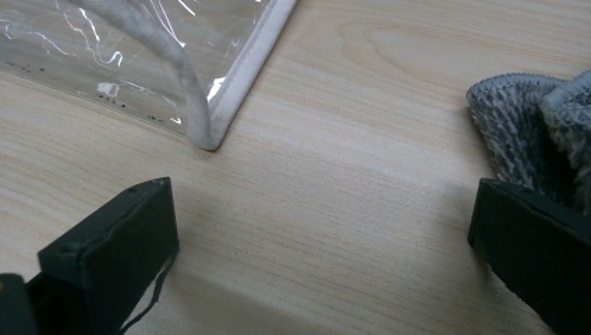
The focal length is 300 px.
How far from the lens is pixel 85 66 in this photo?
133 millimetres

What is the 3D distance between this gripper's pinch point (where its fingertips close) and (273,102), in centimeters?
3.8

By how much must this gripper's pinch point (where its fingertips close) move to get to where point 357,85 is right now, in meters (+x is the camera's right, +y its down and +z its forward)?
(0.017, -0.040, 0.014)

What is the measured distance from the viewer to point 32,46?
0.453 feet

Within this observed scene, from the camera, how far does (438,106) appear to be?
0.121 metres

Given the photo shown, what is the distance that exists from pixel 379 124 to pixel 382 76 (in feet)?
0.083

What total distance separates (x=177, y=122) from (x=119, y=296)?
0.074 metres

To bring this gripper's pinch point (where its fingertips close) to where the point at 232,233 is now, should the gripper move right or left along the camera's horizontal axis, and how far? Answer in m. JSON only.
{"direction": "left", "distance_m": 0.029}

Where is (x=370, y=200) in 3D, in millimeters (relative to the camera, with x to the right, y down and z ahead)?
(26, 11, 104)

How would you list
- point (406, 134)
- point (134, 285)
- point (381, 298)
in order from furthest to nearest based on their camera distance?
point (406, 134) > point (381, 298) > point (134, 285)

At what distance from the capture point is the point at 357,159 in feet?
0.363

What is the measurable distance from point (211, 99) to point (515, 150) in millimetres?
111

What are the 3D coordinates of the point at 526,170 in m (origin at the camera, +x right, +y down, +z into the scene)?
(0.073, 0.001, 0.095)

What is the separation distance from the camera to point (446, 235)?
0.098m

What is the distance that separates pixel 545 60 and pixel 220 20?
0.149m

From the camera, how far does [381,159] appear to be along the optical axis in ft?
0.363

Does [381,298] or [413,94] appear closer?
[381,298]

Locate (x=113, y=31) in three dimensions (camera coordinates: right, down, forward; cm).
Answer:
(-8.6, -6.4, 14.2)

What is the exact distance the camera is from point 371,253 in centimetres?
9.6

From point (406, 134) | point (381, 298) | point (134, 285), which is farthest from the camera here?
point (406, 134)

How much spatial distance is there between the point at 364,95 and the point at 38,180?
12.7 centimetres

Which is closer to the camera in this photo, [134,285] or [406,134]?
[134,285]

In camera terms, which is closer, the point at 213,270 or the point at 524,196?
the point at 524,196

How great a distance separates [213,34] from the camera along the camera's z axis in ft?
0.462

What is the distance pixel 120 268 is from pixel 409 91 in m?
0.117

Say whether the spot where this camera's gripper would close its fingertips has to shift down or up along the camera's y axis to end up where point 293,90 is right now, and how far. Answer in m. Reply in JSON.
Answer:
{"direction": "up", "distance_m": 0.039}

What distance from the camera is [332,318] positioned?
3.44 inches
